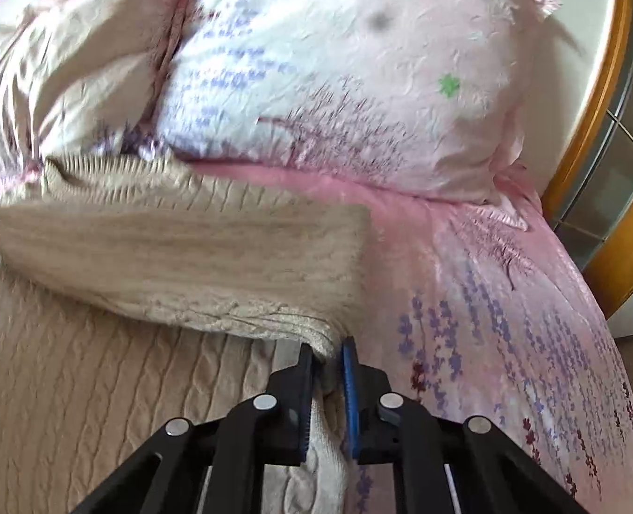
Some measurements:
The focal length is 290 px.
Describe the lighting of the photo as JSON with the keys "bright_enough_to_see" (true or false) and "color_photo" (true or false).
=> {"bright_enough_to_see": true, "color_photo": true}
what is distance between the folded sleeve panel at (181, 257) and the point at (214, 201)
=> about 2.5 inches
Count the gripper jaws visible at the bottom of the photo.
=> There are two gripper jaws.
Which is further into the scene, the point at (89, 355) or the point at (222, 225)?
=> the point at (222, 225)
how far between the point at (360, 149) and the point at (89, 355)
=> about 10.3 inches
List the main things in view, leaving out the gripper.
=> Knitted sweater, pillows, floral bedsheet, headboard
